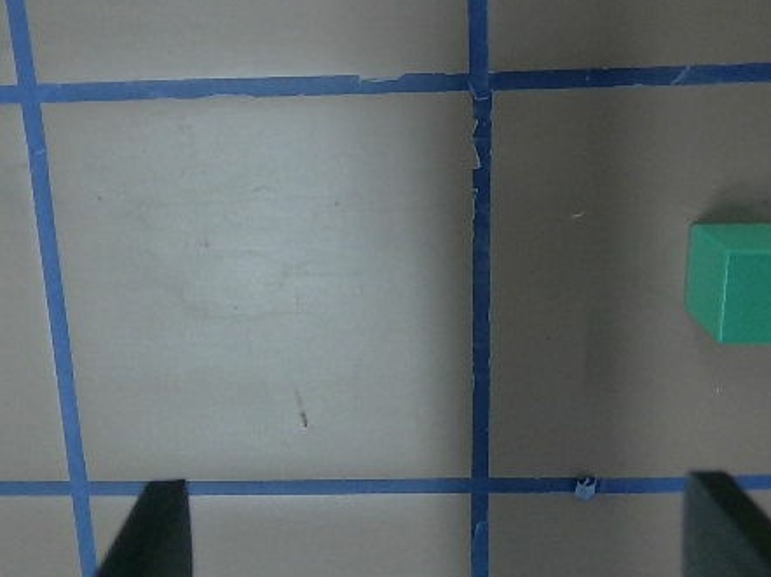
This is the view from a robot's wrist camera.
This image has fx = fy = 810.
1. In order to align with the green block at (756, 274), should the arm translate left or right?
Pretty sure it's right.
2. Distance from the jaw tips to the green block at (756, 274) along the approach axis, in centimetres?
That'd be 23.3 cm.
